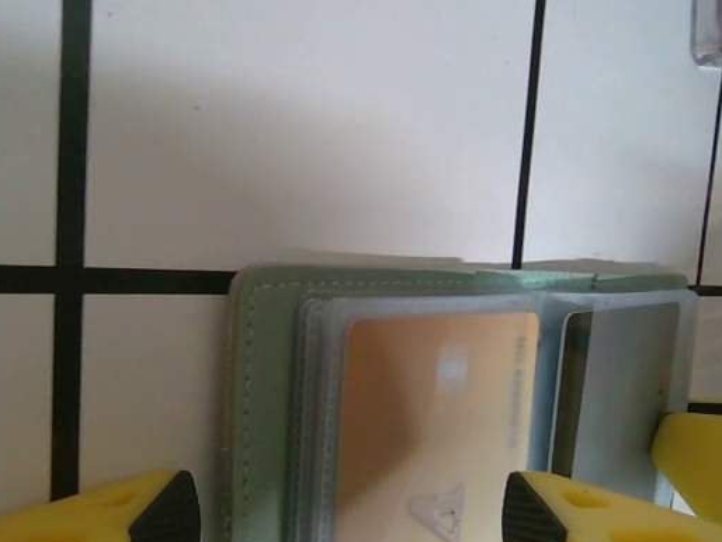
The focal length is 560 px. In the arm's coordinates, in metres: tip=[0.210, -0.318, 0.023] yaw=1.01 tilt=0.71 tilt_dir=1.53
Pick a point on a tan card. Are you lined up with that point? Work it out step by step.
Tan card: pixel (436, 399)
Where the gripper would land if lowered vertically: (333, 485)
Error right in the picture ≈ 0.024 m
Error up in the picture ≈ 0.011 m
Picture right, in the arm's axes = (cos(yaw), sin(yaw)) = (cos(1.01), sin(1.01)) = (0.532, 0.847)
Picture up, in the arm's axes = (-sin(yaw), cos(yaw)) = (-0.847, 0.532)
Move = error right · picture right + error up · picture up = 0.024 · (0.532, 0.847) + 0.011 · (-0.847, 0.532) = (0.003, 0.026) m
Target = tip + move = (0.210, -0.318) + (0.003, 0.026) = (0.213, -0.292) m
Length of the move = √(0.003² + 0.026²) = 0.026 m
Lined up (within 0.02 m)? 0.026 ≥ 0.02, so no
